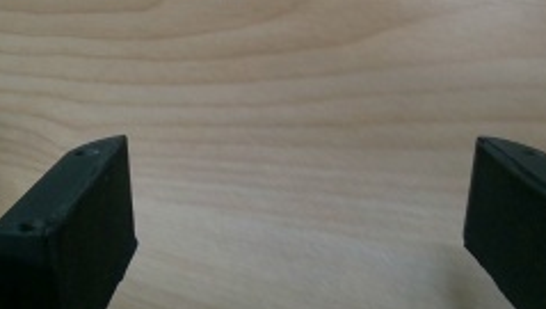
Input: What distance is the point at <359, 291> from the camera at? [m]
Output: 0.121 metres
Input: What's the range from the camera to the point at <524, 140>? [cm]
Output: 13.2 centimetres
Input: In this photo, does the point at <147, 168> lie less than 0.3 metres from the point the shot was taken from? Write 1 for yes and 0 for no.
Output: 1
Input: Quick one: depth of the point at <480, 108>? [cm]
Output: 13.8 centimetres
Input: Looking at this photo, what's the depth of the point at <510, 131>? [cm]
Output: 13.4 centimetres
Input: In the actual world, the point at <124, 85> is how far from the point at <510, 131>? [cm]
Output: 12.0 centimetres
